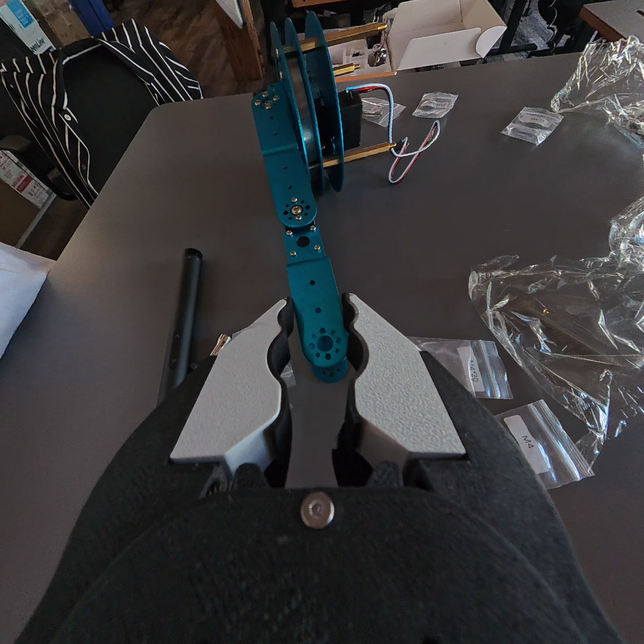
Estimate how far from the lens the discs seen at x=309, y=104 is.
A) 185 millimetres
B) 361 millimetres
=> A
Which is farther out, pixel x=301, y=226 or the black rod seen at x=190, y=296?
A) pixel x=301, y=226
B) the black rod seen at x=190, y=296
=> B
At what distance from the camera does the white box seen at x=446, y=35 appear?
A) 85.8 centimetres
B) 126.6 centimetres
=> A
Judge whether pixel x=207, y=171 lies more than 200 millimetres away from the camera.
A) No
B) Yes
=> B
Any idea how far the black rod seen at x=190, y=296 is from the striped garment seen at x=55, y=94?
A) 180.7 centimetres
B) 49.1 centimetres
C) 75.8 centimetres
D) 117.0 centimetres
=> D
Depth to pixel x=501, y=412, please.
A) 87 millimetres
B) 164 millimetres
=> B
